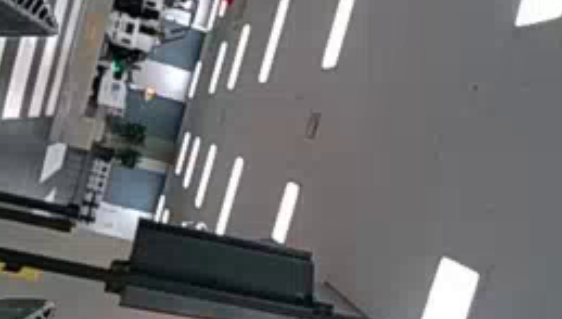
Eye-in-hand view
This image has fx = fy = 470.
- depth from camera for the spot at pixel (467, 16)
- 2.82 m
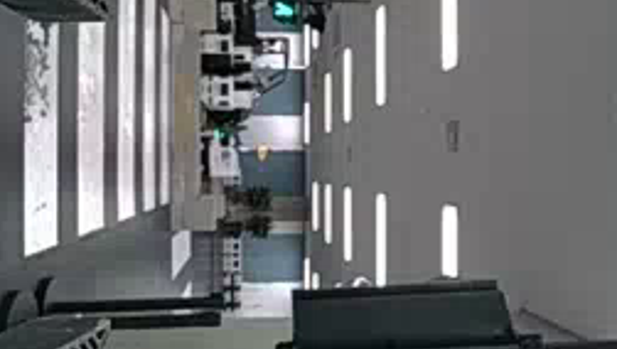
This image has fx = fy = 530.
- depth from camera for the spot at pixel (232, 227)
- 9.48 m
